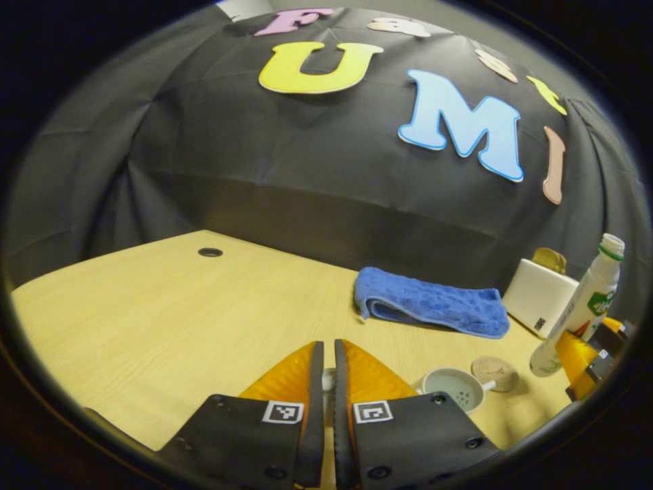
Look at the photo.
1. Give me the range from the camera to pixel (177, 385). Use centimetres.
13.0 cm.
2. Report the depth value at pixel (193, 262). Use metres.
0.465 m.
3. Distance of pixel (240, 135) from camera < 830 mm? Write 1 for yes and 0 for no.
1
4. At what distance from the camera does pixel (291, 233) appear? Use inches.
26.8 in.
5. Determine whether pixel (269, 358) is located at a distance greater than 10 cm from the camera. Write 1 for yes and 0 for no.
1
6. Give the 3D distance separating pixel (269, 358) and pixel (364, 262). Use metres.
0.487 m.
